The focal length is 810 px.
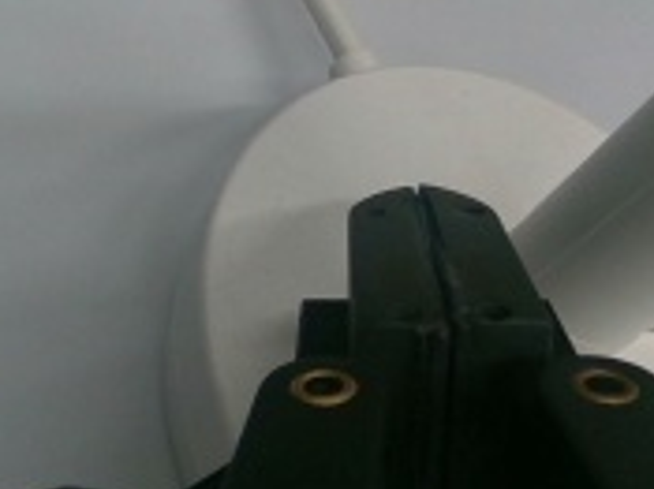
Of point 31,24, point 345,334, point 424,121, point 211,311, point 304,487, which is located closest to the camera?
point 304,487

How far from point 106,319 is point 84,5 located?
0.069 m

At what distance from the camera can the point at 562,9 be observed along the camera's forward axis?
220 mm

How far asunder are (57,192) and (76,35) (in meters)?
0.037

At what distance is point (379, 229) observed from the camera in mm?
92

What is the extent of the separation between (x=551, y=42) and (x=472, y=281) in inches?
5.89

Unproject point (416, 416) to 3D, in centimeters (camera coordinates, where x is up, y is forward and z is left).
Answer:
(-1.6, 7.7, -0.8)

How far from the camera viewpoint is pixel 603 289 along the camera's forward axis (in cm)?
9.5

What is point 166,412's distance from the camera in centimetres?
13.1

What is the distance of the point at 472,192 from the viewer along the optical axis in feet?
0.436

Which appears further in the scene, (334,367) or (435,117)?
(435,117)

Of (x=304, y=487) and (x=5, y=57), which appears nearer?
(x=304, y=487)

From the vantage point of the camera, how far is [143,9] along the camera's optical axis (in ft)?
0.554

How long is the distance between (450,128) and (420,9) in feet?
0.237

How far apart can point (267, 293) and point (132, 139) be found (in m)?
0.056

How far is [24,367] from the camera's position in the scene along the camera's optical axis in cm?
12.7

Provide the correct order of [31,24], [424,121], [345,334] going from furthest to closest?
[31,24]
[424,121]
[345,334]

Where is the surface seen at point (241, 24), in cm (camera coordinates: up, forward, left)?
(4.8, 17.6, 1.9)

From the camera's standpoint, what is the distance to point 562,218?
9.0 cm

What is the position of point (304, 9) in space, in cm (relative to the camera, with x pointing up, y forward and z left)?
(5.4, 18.5, 0.5)

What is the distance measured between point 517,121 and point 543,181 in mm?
13

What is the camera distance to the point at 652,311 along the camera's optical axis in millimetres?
94

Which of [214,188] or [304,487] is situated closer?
[304,487]
